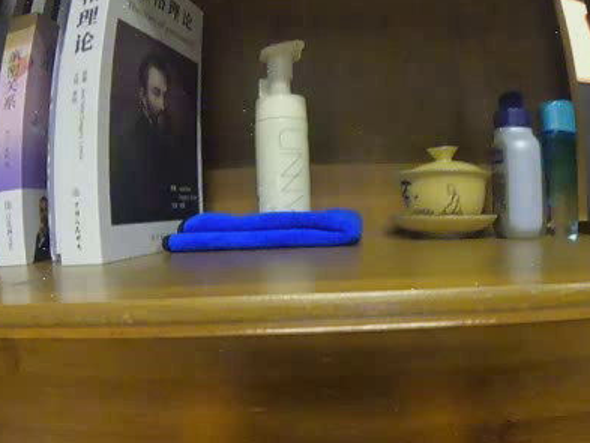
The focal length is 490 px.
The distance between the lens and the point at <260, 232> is 35.0 cm.
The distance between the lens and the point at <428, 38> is 51.3 cm.
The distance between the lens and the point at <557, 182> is 40.5 cm.
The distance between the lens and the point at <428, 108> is 51.7 cm.
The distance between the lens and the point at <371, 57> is 51.7 cm.
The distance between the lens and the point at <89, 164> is 29.5 cm.
